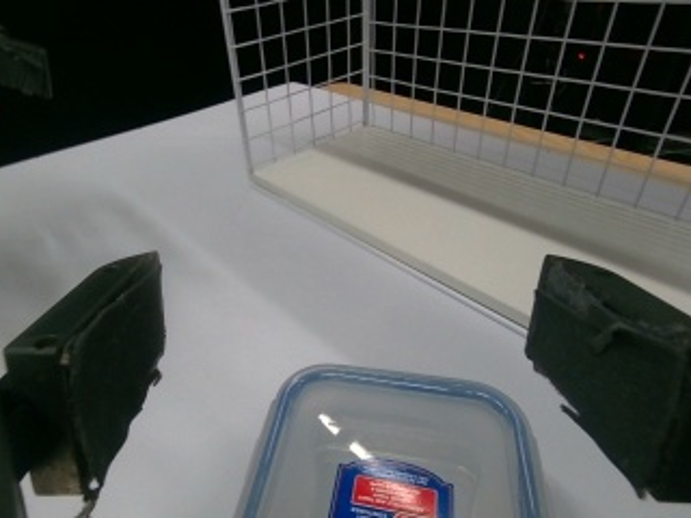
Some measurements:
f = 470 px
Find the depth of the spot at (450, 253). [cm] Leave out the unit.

31.6

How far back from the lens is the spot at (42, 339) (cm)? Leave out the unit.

5.8

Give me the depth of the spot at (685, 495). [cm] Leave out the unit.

7.1

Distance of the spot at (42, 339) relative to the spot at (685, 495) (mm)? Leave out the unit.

91

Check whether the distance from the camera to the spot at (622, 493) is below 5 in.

no

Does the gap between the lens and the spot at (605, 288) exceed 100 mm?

no

